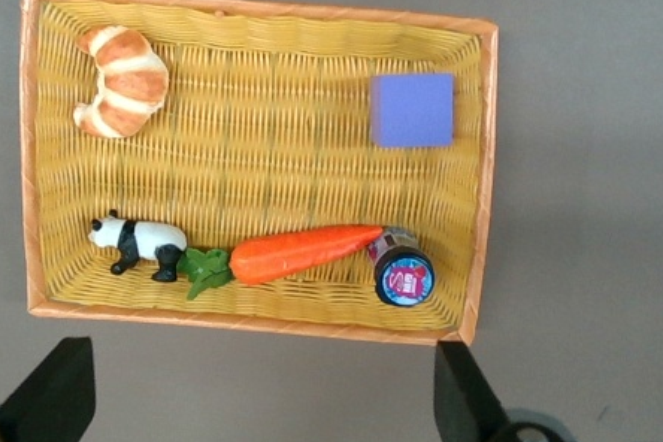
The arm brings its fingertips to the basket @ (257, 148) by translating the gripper 3 centimetres left, 4 centimetres up and 39 centimetres forward.
